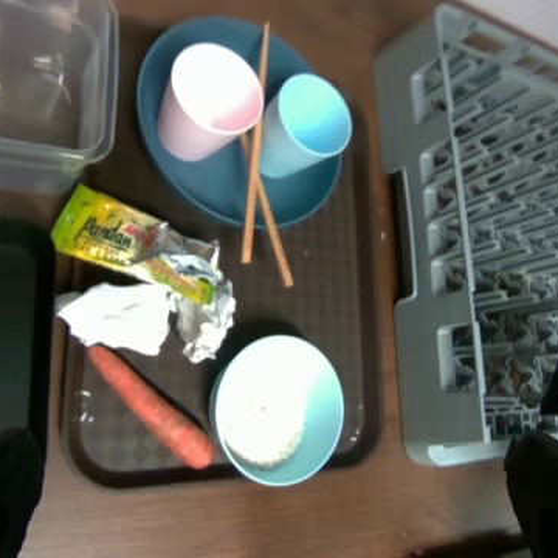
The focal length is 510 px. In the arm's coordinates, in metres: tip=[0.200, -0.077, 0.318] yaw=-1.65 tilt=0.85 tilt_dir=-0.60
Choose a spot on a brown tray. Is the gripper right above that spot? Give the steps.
Brown tray: pixel (323, 310)
Where the gripper would land: (53, 417)
Offset right in the image ≈ 0.239 m
Offset up in the image ≈ 0.105 m
Image right, in the arm's axes = (cos(yaw), sin(yaw)) = (cos(-1.65), sin(-1.65)) = (-0.079, -0.997)
Image up, in the arm's axes = (-sin(yaw), cos(yaw)) = (0.997, -0.079)
Move = offset right · image right + offset up · image up = 0.239 · (-0.079, -0.997) + 0.105 · (0.997, -0.079) = (0.086, -0.247) m
New position = tip + move = (0.200, -0.077) + (0.086, -0.247) = (0.286, -0.324) m
Length of the move = √(0.086² + (-0.247)²) = 0.262 m
Lined up (within 0.02 m)? 0.262 ≥ 0.02, so no
